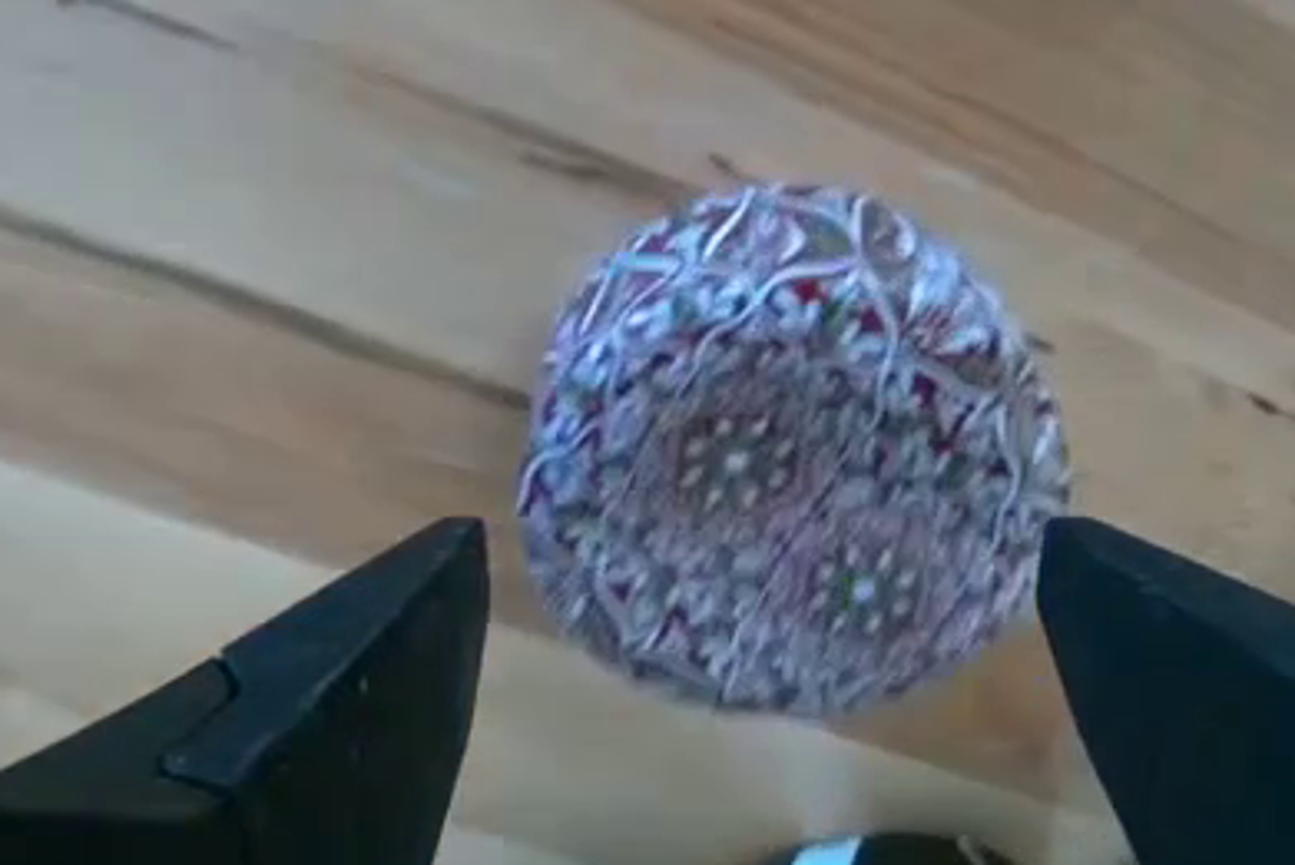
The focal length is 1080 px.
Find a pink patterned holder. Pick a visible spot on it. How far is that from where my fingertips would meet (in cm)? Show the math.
Where the fingertips would meet: pixel (788, 559), depth: about 10.9 cm
Pink patterned holder: pixel (789, 498), depth: about 11.1 cm
Forward = object depth - fingertip depth = 11.1 - 10.9 = 0.2 cm
Right of the fingertips: about 0.0 cm
Down from the fingertips: about -0.6 cm
Straight-line distance = sqrt(forward^2 + right^2 + down^2) = sqrt(0.2^2 + 0.0^2 + (-0.6)^2) = 0.6 cm
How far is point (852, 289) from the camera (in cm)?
10.5
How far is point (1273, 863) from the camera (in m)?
0.072
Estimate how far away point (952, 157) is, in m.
0.136
